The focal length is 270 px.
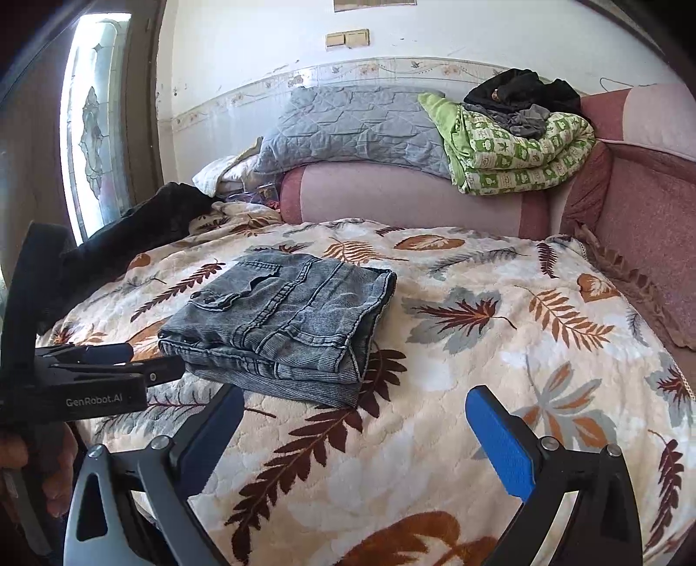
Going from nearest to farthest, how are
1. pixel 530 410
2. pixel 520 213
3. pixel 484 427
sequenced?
1. pixel 484 427
2. pixel 530 410
3. pixel 520 213

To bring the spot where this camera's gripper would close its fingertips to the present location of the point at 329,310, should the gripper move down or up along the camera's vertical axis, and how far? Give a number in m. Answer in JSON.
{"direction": "up", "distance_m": 0.034}

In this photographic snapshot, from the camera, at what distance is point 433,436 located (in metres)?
0.180

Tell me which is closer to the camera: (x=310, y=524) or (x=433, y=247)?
(x=310, y=524)

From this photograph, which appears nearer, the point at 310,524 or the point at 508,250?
the point at 310,524

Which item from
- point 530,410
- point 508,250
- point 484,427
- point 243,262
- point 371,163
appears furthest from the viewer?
point 371,163

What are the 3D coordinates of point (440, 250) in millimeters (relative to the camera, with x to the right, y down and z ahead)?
(170, -110, 492)

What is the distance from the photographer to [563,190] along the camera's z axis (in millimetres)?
511

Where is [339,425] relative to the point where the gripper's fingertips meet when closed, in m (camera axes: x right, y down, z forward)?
(-0.012, 0.055, 0.066)

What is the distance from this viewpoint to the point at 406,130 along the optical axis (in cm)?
57.3

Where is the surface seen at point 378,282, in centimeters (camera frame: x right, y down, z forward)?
(2.9, -2.9, 31.0)

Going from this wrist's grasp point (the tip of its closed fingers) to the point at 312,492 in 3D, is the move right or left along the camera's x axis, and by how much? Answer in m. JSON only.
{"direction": "left", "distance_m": 0.029}

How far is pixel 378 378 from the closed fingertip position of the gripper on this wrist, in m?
0.116

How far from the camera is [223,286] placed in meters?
0.305

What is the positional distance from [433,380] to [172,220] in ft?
2.721

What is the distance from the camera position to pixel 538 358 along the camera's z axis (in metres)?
0.235

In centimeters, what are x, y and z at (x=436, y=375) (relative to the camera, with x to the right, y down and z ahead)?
(7.8, 6.3, 23.4)

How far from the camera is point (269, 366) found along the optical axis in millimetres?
214

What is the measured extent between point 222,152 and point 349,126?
0.763m

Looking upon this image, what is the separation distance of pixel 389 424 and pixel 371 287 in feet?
0.533

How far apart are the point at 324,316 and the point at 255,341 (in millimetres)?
65

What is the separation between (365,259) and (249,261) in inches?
7.18

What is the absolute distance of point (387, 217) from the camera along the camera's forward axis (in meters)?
0.688

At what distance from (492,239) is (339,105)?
60.5cm

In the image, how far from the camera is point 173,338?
22.3cm

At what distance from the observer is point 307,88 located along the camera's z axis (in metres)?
0.717

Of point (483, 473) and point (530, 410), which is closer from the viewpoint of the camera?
point (483, 473)
